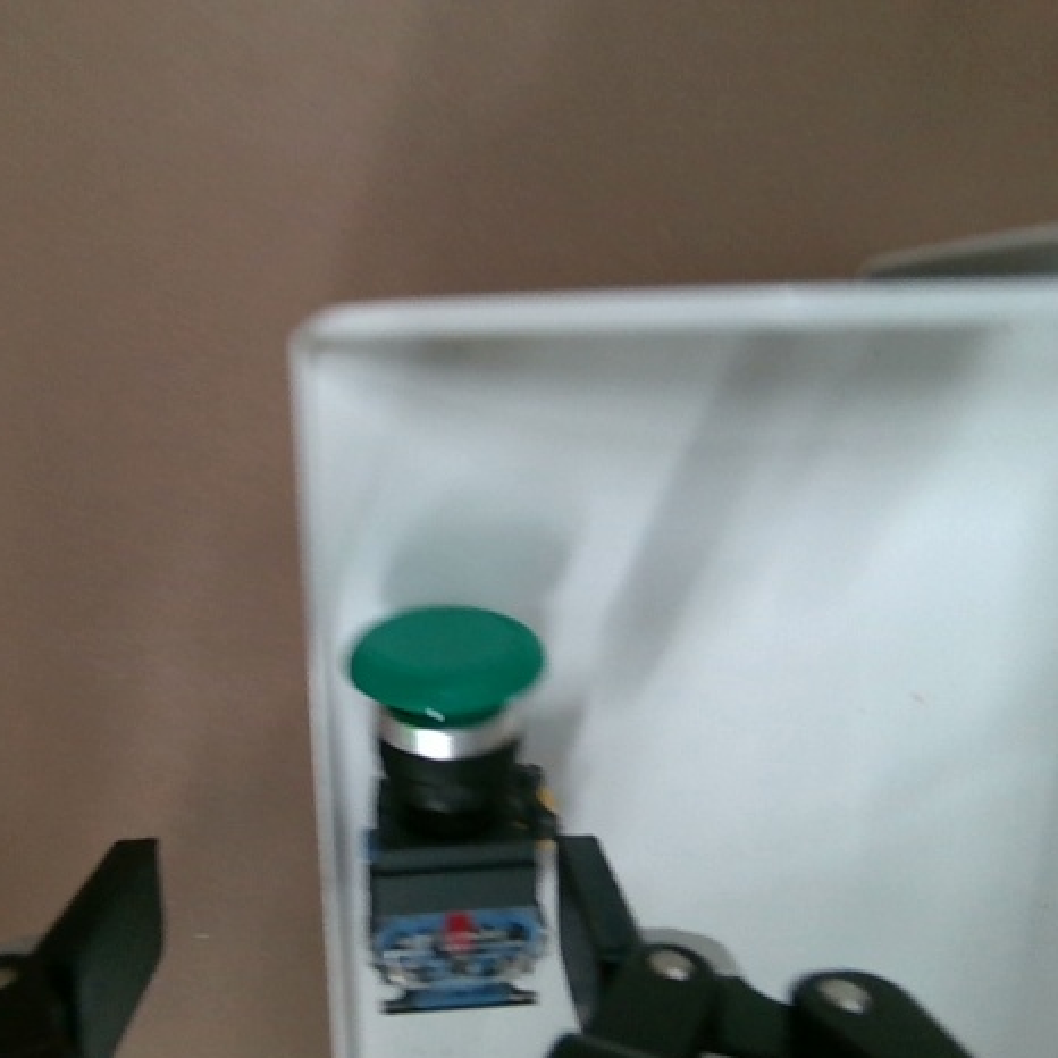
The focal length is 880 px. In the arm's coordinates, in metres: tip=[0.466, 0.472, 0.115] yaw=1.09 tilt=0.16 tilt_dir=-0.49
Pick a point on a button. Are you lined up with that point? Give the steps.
Button: pixel (448, 784)
Where the gripper would land: (356, 867)
Offset right in the image ≈ 0.018 m
Offset up in the image ≈ 0.016 m
Image right, in the arm's axes = (cos(yaw), sin(yaw)) = (cos(1.09), sin(1.09)) = (0.462, 0.887)
Image up, in the arm's axes = (-sin(yaw), cos(yaw)) = (-0.887, 0.462)
Move = offset right · image right + offset up · image up = 0.018 · (0.462, 0.887) + 0.016 · (-0.887, 0.462) = (-0.006, 0.023) m
New position = tip + move = (0.466, 0.472) + (-0.006, 0.023) = (0.460, 0.495) m
Length of the move = √((-0.006)² + 0.023²) = 0.024 m
Lined up (within 0.02 m)? 0.024 ≥ 0.02, so no
